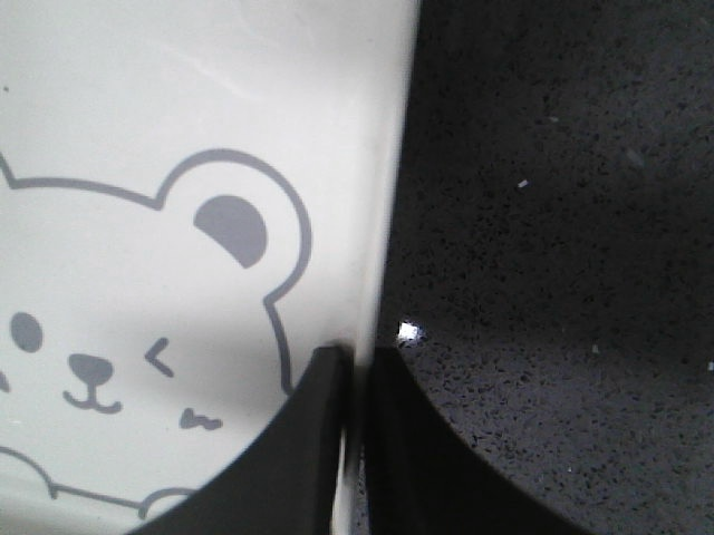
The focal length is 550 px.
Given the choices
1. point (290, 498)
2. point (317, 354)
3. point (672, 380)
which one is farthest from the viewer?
point (672, 380)

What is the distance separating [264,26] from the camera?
0.377ft

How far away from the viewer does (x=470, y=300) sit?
201 millimetres

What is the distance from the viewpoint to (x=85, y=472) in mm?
145

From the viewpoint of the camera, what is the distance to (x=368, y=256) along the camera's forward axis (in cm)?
12.6

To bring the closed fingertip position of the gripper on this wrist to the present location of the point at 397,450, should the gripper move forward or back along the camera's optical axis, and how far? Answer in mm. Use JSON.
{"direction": "back", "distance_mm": 43}

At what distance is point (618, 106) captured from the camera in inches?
7.33

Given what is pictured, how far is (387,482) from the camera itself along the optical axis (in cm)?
7.3

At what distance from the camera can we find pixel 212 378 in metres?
0.13

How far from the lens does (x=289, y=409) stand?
0.09 metres

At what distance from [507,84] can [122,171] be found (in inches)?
5.14

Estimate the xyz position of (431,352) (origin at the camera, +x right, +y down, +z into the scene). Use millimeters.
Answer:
(29, 39, 206)

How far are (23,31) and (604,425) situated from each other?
0.21 meters

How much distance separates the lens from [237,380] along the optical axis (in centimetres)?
13.1

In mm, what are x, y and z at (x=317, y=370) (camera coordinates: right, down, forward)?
(-7, 23, 102)

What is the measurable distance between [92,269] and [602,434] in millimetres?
176

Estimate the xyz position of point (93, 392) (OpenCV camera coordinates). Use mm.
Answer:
(-65, 36, 139)

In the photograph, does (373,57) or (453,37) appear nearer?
(373,57)

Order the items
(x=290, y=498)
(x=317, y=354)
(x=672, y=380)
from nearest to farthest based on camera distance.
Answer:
(x=290, y=498)
(x=317, y=354)
(x=672, y=380)

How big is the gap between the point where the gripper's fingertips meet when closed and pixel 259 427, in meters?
0.03

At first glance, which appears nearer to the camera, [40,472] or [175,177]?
[175,177]

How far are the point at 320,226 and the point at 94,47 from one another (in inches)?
2.44

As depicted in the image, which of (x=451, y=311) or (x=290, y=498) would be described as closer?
(x=290, y=498)

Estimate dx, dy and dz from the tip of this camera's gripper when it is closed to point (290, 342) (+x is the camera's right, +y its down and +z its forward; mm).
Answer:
(-15, -8, 7)

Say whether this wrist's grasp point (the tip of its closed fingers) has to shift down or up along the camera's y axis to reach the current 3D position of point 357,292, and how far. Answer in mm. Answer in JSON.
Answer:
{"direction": "up", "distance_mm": 20}

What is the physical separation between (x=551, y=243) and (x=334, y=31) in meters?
0.12

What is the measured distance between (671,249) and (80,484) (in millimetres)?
194
